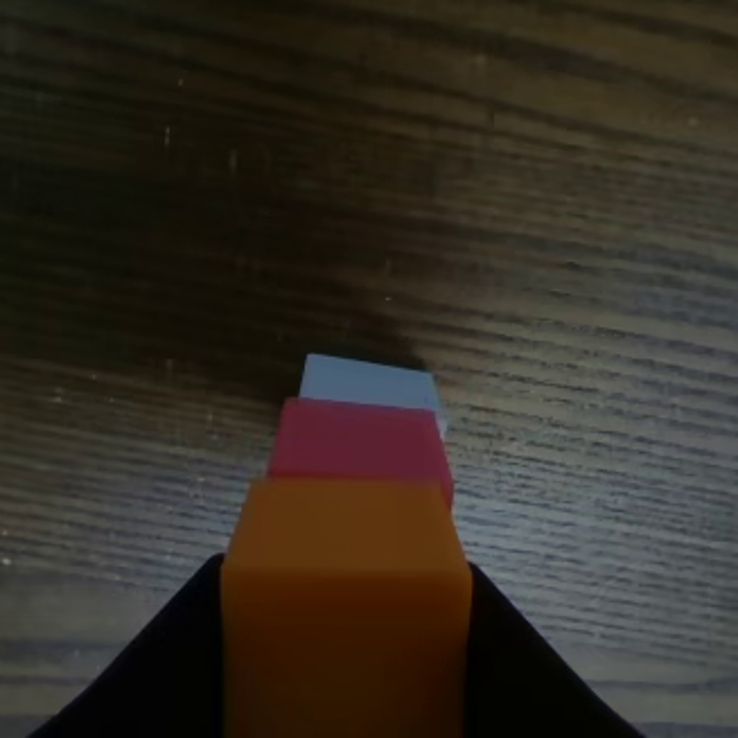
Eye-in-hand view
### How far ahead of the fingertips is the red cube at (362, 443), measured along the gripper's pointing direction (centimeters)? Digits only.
2.0

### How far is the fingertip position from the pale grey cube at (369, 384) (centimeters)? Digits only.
5.0

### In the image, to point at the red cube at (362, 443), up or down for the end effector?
up

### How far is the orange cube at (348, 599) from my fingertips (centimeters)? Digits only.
2.2

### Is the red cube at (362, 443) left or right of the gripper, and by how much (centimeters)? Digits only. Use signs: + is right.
0.3

